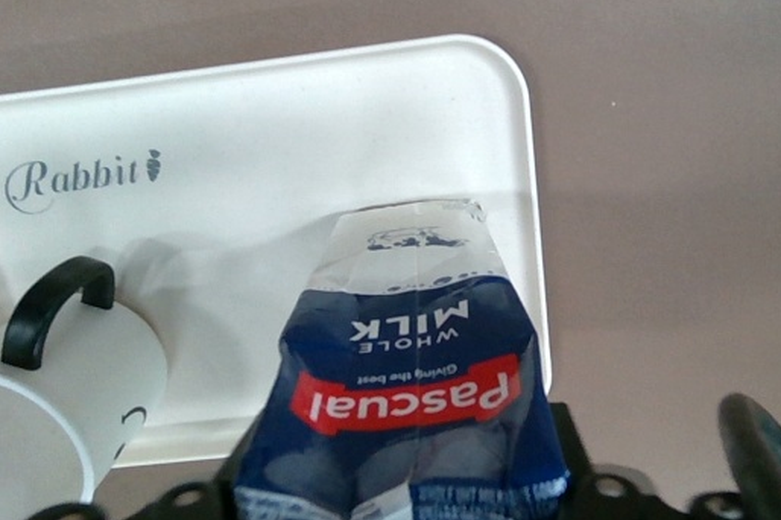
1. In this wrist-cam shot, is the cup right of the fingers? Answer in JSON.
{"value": false}
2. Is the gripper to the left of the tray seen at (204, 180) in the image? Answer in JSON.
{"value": false}
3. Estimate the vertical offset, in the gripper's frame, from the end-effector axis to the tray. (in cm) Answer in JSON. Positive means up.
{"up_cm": 6.0}
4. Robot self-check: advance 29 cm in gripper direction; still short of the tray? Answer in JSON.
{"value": false}
